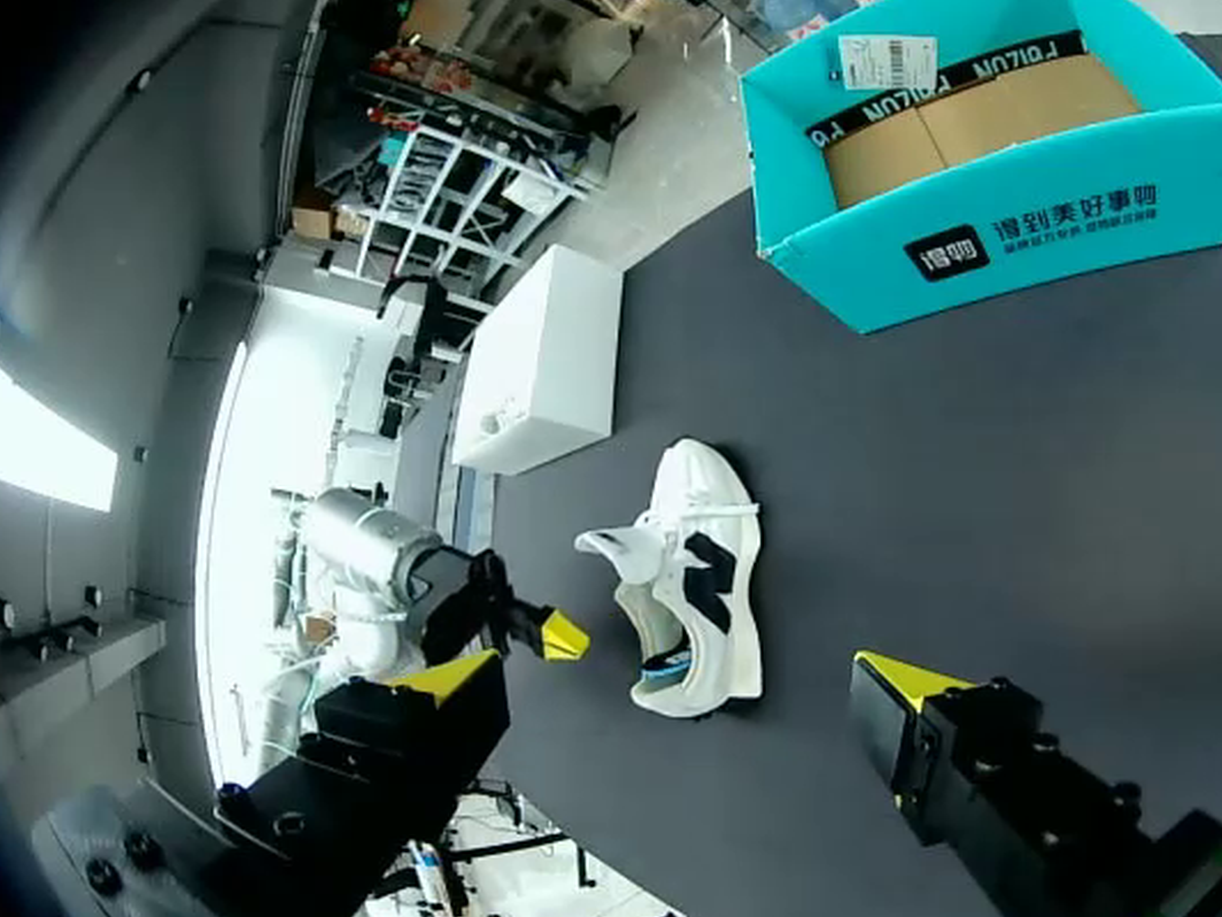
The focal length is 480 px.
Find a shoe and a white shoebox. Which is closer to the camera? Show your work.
Shoe: at (683, 561), depth ≈ 44.3 cm
White shoebox: at (540, 368), depth ≈ 64.2 cm
Compare the depths: 44.3 < 64.2
Closer: shoe
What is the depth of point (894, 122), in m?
0.40
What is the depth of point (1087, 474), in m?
0.26
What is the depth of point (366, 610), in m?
0.45
